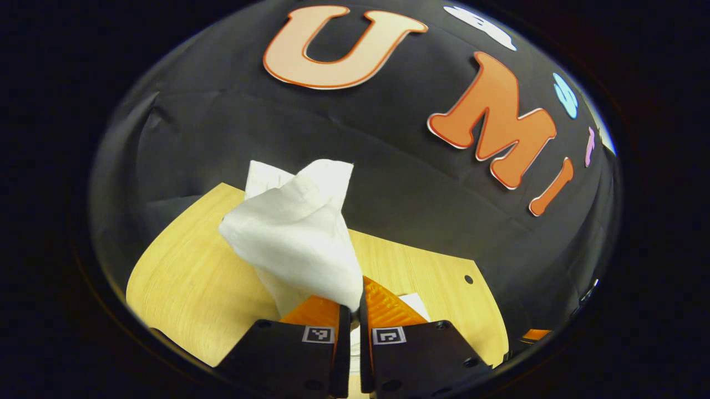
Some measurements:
Which is nearer in depth, the point at (336, 294) or the point at (396, 91)?
point at (336, 294)

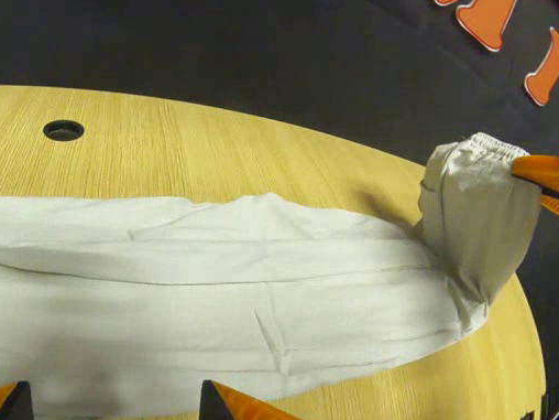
Which is nearer in depth, the point at (43, 251) or the point at (297, 39)?
point at (43, 251)

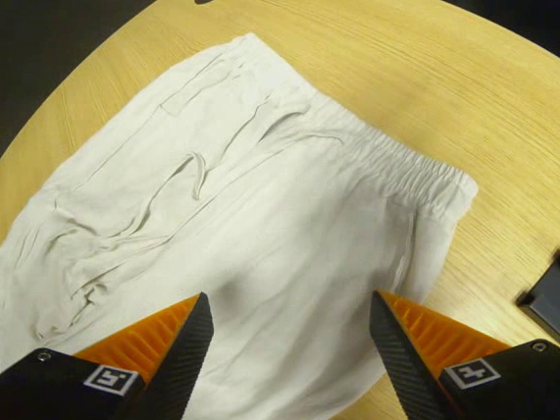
Which is nearer in depth, the point at (446, 226) or the point at (366, 164)?
point at (446, 226)

